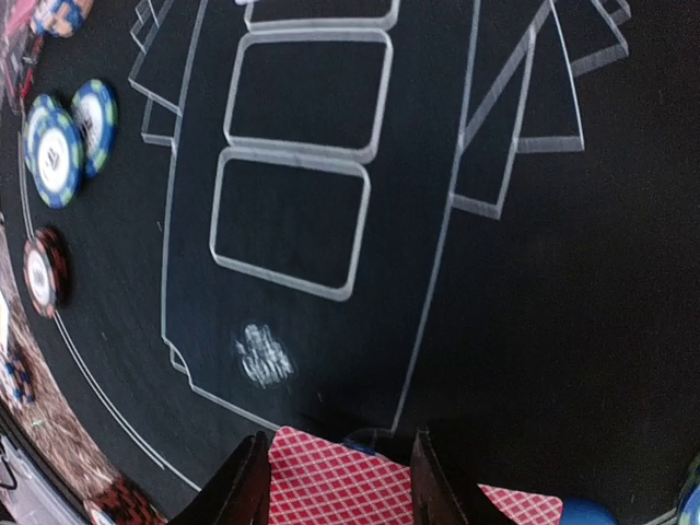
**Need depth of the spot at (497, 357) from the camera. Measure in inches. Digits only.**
3.3

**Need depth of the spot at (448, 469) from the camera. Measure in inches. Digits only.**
2.8

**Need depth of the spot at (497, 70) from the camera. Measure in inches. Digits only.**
2.9

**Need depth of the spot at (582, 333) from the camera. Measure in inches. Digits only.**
2.9

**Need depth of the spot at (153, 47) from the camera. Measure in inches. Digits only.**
4.2

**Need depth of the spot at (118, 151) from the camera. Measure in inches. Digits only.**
4.7

